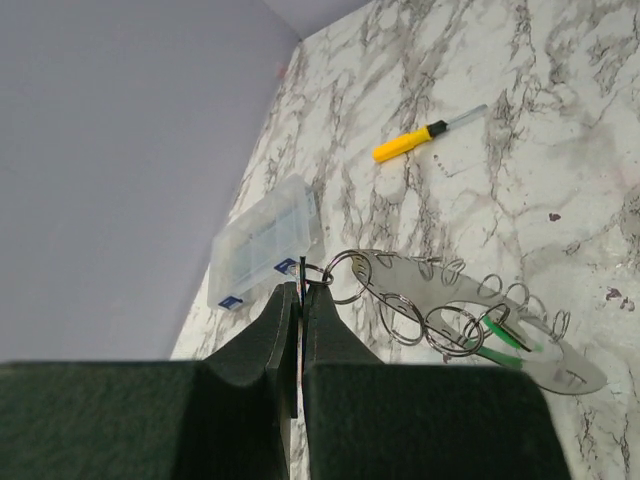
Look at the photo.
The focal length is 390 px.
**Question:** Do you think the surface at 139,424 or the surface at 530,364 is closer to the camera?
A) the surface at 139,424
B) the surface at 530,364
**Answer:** A

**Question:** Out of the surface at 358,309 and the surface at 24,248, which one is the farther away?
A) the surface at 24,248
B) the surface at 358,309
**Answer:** A

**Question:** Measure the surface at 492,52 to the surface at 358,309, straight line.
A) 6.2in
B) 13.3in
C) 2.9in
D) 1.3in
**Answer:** B

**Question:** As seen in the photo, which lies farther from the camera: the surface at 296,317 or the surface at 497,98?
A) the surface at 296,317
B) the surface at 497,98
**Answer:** B

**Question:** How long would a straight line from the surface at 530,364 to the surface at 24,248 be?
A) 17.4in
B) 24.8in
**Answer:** B

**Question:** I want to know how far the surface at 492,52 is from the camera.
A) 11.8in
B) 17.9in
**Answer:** B

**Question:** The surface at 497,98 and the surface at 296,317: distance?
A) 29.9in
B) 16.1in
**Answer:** B

